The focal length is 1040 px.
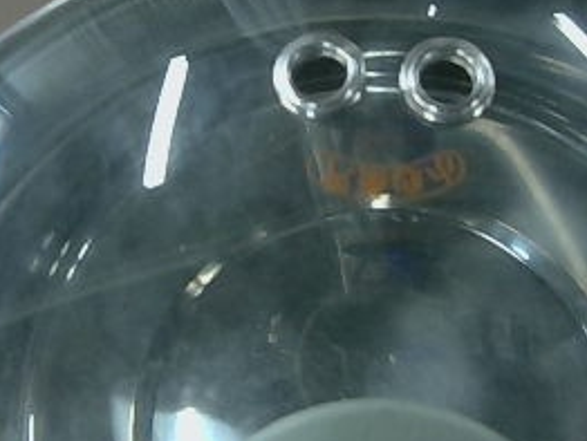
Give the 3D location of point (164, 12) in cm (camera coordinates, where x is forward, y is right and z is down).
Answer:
(20.0, -2.5, -4.1)

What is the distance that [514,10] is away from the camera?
0.20 m

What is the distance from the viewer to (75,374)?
0.834 ft

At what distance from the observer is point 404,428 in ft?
0.52

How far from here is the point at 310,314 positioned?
10.59 inches

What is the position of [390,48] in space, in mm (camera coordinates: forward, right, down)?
(211, 20, -36)

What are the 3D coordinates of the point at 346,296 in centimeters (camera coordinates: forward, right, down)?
(26.8, 1.4, 1.9)

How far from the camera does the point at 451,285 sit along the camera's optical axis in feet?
0.87

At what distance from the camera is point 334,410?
0.535 ft

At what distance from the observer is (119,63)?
207 mm

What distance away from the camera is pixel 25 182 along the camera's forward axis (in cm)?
21.7

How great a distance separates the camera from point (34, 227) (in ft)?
0.74
